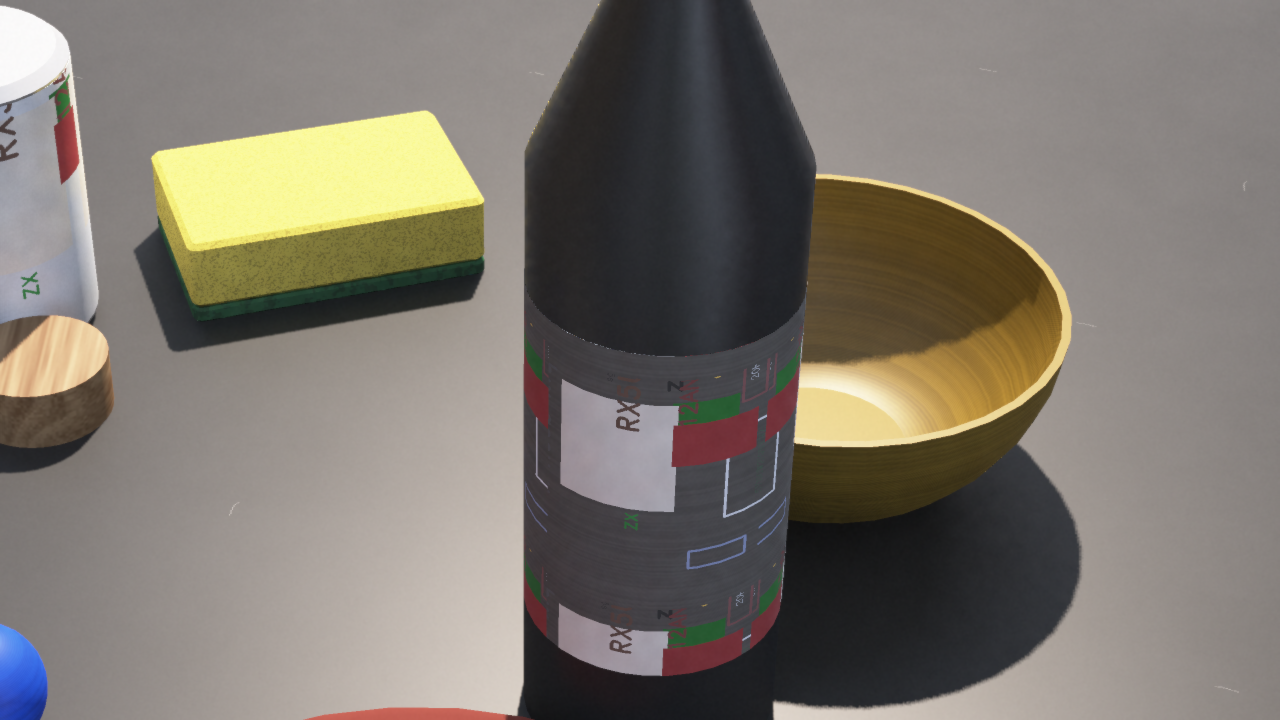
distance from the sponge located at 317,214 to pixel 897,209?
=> 0.212 metres
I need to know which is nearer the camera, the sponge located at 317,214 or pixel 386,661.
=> Pixel 386,661
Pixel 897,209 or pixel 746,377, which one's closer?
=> Pixel 746,377
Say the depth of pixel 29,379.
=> 0.822 metres
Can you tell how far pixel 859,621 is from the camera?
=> 0.766 metres
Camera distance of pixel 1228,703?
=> 0.740 metres
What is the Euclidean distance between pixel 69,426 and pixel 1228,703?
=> 0.392 metres
